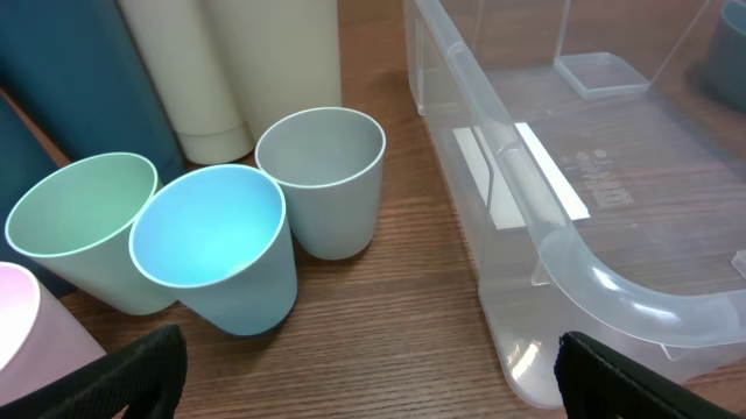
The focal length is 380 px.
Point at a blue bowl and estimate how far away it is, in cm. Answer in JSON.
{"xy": [211, 244], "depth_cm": 23.1}
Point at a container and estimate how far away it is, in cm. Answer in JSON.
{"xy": [565, 100], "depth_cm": 38.4}
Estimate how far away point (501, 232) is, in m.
0.175
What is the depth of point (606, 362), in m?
0.076
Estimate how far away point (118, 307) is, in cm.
22.7
